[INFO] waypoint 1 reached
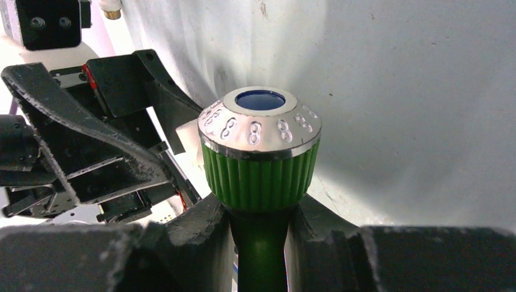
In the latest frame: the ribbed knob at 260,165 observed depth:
2.7 in
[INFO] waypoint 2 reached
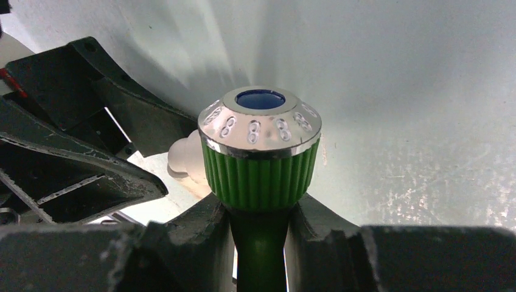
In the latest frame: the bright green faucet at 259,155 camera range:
2.9 in
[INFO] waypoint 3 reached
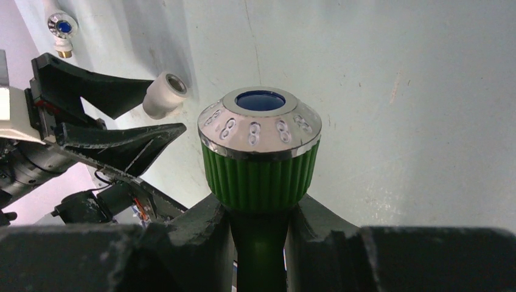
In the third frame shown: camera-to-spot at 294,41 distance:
7.9 in
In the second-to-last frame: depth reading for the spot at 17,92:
6.1 in
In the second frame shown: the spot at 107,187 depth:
6.0 in
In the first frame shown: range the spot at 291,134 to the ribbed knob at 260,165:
0.4 in
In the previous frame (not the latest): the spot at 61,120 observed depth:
6.8 in
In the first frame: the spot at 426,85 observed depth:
3.0 in
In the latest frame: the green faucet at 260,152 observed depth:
2.9 in
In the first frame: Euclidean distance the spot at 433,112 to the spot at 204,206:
3.2 in
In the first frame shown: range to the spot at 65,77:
7.9 in
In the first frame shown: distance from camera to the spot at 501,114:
2.5 in
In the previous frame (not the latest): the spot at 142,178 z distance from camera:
5.6 in
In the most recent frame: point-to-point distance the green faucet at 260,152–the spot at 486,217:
7.2 in
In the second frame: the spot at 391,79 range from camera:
4.2 in
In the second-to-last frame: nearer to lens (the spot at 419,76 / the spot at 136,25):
the spot at 419,76
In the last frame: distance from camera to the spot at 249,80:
9.7 in
